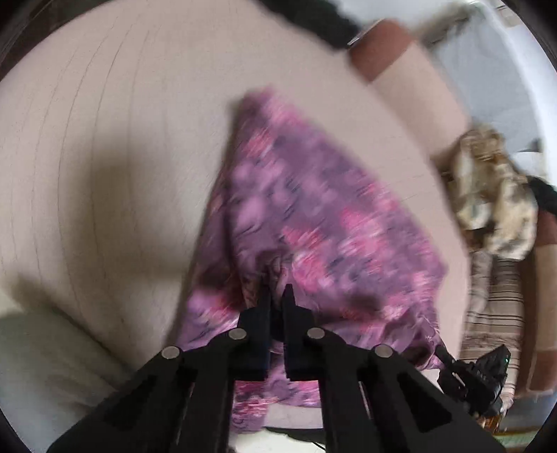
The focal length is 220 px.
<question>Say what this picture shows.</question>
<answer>A black gripper reaches over a purple and pink patterned cloth lying on a pale beige surface, with camouflage-like material off to the right.</answer>
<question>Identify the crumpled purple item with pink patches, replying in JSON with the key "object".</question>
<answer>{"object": "patterned cloth"}</answer>
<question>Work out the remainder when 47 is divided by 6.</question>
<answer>The remainder is 5.</answer>
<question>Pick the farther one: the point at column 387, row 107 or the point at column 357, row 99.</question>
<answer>point at column 387, row 107</answer>
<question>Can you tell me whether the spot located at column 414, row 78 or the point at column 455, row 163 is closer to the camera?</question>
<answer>spot located at column 414, row 78</answer>
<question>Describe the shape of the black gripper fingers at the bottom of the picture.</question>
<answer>They are long and narrow, tapering as they come together at the top.</answer>
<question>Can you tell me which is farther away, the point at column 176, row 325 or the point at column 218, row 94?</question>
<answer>point at column 218, row 94</answer>
